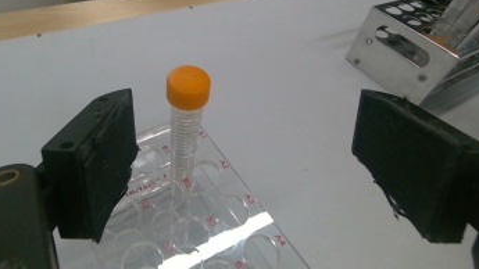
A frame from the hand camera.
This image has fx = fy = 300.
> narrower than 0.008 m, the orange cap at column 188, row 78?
nope
